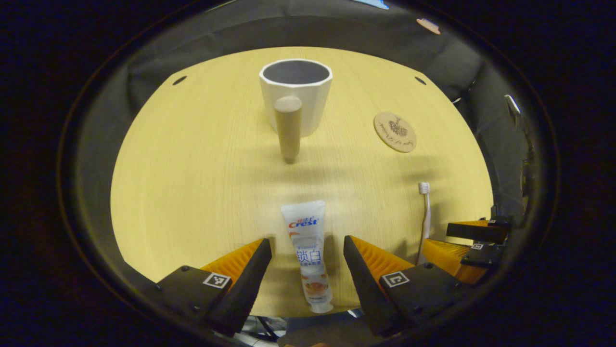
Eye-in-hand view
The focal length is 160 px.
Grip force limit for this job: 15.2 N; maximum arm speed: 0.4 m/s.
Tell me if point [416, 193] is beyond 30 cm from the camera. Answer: nope
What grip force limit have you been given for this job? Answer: 15.2 N
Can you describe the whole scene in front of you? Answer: A pale wooden tabletop holds a mug with a wood-coloured handle, a round coaster, a toothbrush and a tube of Crest toothpaste. Black and orange gripper parts reach in from the bottom of the view, and dark material surrounds the table.
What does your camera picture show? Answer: It shows a light wooden table with a mug, a coaster, a toothbrush and a toothpaste tube on it, with gripper parts in the foreground.
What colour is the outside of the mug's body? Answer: White
